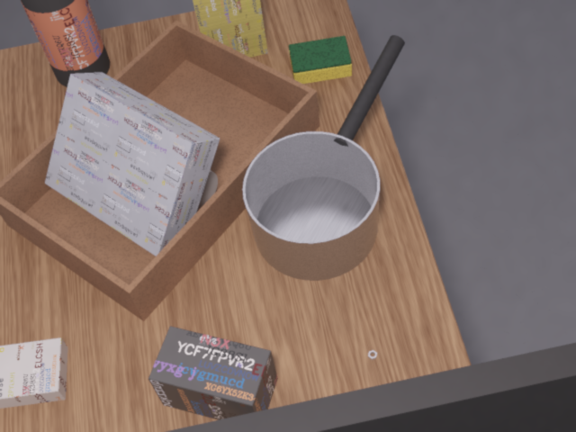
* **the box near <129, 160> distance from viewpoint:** 1064 millimetres
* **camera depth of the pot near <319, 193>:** 1147 millimetres
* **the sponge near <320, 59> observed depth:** 1246 millimetres
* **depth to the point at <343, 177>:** 1148 millimetres
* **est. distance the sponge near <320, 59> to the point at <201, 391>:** 552 millimetres
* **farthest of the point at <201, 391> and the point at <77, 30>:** the point at <77, 30>
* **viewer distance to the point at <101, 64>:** 1290 millimetres
